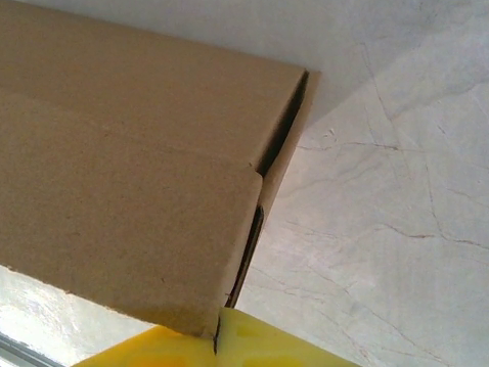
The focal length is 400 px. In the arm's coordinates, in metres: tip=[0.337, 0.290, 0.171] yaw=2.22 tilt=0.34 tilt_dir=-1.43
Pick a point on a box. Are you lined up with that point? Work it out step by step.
Box: pixel (104, 158)
Going straight down, the gripper lands at: (291, 164)
Offset right in the picture ≈ -0.035 m
Offset up in the picture ≈ 0.035 m
Picture right, in the arm's axes = (cos(yaw), sin(yaw)) = (cos(2.22), sin(2.22)) = (-0.605, 0.797)
Picture up, in the arm's axes = (-sin(yaw), cos(yaw)) = (-0.797, -0.605)
Move = offset right × picture right + offset up × picture up = -0.035 × (-0.605, 0.797) + 0.035 × (-0.797, -0.605) = (-0.007, -0.049) m
New position = tip + move = (0.337, 0.290) + (-0.007, -0.049) = (0.330, 0.241) m
Distance to move = √((-0.007)² + (-0.049)²) = 0.049 m
Lined up (within 0.02 m)? 0.049 ≥ 0.02, so no
